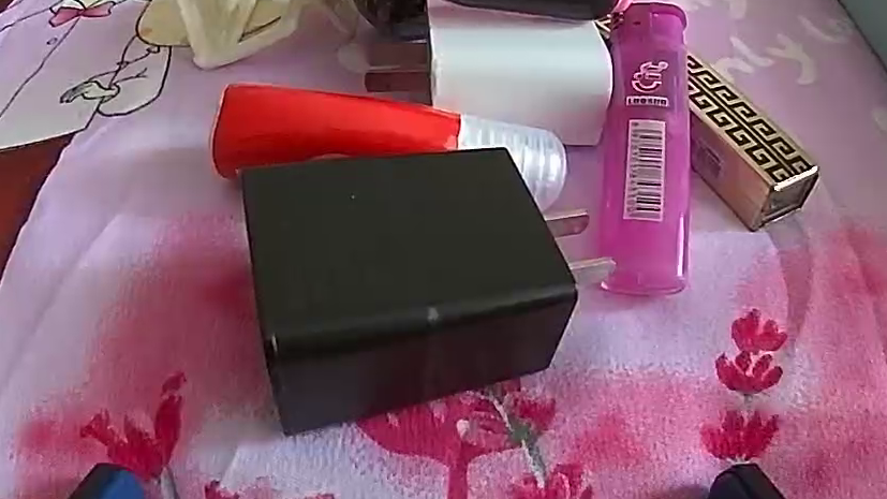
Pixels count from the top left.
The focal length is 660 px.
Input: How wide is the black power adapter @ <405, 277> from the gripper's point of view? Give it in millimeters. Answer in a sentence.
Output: The estimated width of the black power adapter @ <405, 277> is 50 mm.
